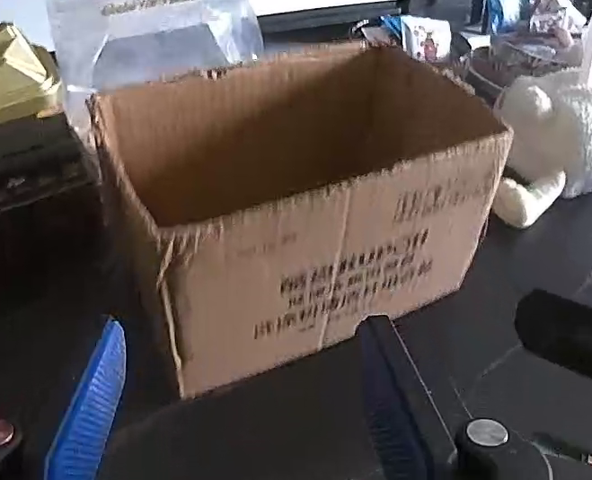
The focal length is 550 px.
(1) Which of the spot at (352, 234) and the spot at (229, 105) is the camera farther from?
Solution: spot at (229, 105)
(2) the spot at (518, 283) further from lens than the spot at (424, 439)
Return a boolean.
Solution: True
(3) the depth at the spot at (367, 253) in m? Leave out the unit.
Solution: 0.327
(4) depth from camera for the spot at (319, 432)
Give it in m. Leave out the unit.
Solution: 0.339
